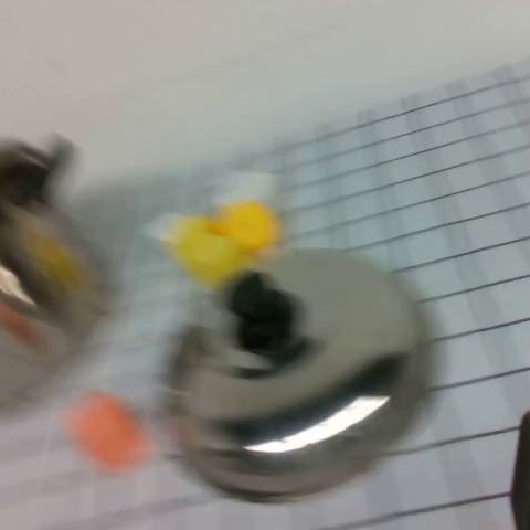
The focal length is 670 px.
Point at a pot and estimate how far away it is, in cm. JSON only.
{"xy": [9, 299], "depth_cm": 53.5}
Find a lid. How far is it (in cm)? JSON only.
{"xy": [301, 377], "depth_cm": 43.5}
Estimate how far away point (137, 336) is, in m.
0.589
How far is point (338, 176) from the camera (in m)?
0.656
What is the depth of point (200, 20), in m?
0.677
